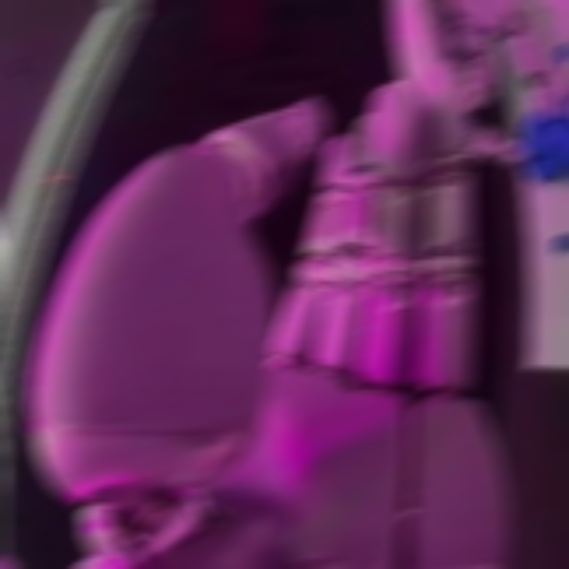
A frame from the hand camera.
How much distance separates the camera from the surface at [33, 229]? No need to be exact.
92 cm.
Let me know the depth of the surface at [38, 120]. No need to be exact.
87 cm.
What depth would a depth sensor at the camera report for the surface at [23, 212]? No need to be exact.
87 cm.
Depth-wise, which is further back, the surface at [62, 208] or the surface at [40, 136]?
The surface at [62, 208].
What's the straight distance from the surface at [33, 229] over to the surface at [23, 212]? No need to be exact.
8 cm.
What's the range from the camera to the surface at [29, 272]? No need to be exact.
91 cm.
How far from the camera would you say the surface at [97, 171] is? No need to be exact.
106 cm.
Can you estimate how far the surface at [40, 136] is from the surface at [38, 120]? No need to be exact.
7 cm.
